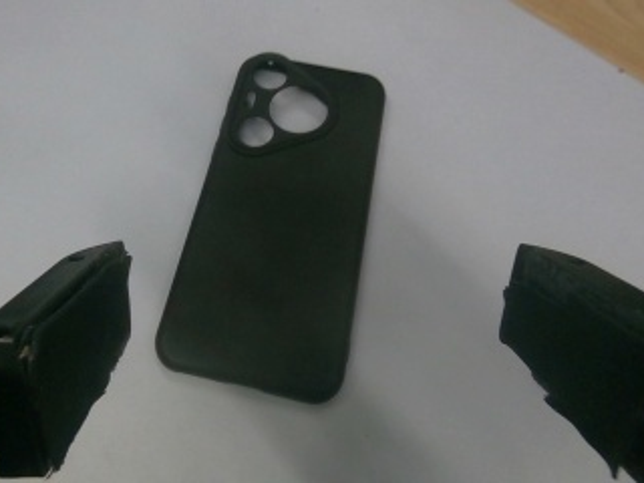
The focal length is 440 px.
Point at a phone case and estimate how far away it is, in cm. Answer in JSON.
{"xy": [272, 216], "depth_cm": 19.5}
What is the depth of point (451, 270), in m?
0.196
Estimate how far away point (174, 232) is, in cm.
20.2
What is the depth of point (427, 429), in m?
0.172
